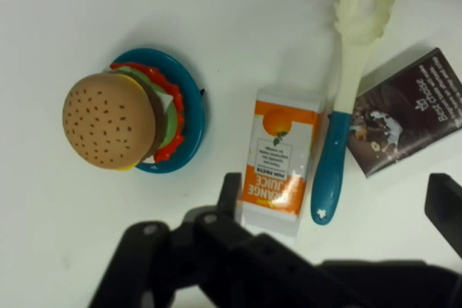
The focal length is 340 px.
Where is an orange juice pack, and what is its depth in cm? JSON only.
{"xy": [276, 158], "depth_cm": 20.3}
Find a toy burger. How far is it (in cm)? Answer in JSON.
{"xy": [108, 121], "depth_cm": 21.2}
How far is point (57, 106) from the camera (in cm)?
30.6
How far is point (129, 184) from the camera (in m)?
0.302
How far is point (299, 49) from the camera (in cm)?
23.2
